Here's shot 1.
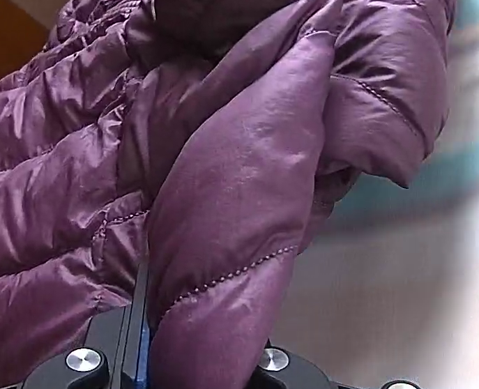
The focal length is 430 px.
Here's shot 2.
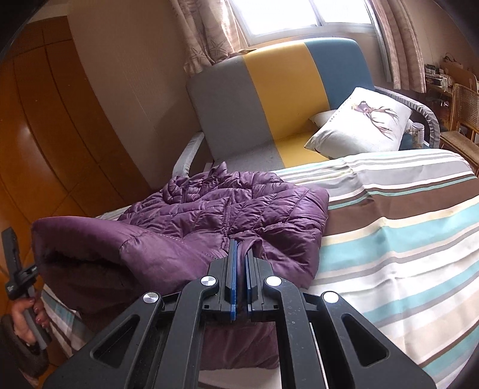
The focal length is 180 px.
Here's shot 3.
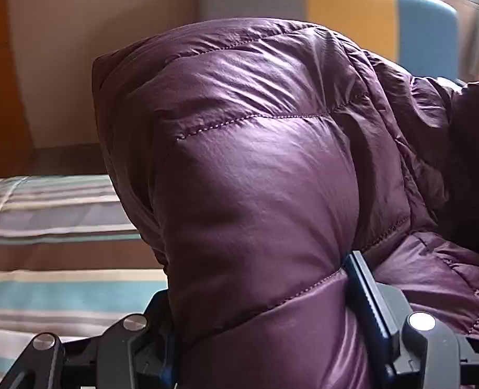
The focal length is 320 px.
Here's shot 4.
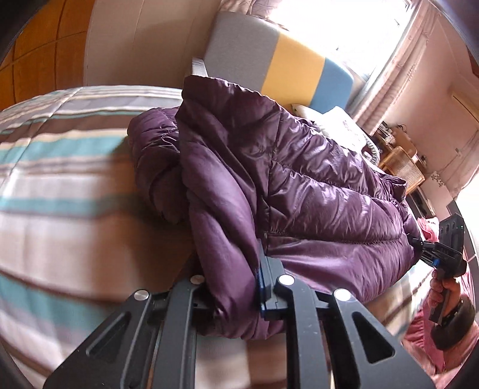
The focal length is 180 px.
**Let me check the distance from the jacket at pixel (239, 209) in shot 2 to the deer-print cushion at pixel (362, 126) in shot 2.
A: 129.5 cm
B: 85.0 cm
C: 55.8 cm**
C

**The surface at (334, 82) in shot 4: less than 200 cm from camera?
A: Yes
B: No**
A

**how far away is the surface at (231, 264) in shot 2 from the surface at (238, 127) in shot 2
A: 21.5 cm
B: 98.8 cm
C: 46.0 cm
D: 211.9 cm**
B

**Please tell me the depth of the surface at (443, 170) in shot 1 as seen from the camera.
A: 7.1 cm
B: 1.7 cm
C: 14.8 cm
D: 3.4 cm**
C

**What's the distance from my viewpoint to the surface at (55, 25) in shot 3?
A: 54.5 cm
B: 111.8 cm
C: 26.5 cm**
B

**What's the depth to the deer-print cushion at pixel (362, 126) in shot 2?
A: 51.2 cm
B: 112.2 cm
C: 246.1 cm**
A

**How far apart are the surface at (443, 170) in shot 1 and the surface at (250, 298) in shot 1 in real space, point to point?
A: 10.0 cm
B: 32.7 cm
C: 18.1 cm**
A

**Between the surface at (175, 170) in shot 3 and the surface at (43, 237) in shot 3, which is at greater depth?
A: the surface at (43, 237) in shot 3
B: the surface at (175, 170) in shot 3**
A

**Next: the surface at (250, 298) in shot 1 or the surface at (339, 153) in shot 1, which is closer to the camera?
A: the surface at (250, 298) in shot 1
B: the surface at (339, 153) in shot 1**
A

